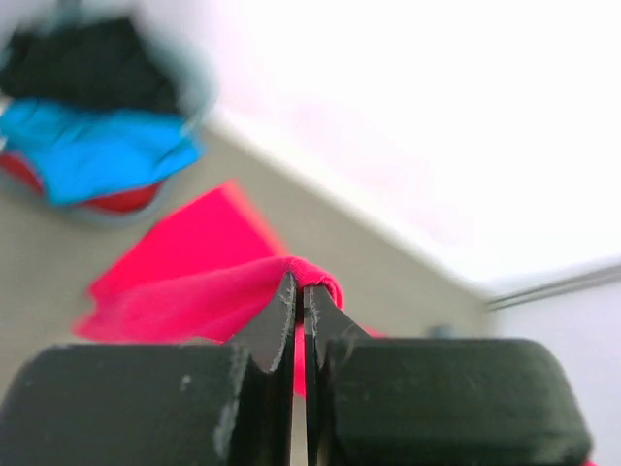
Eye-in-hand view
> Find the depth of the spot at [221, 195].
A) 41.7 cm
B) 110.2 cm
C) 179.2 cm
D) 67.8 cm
D
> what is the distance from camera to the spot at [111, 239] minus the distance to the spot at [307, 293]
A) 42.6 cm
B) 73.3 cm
A
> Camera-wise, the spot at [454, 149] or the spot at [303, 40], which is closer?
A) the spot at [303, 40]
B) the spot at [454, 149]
A
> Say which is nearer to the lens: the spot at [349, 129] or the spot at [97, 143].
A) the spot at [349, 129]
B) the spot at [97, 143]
B
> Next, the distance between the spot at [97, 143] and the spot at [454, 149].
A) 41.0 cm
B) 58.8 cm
B
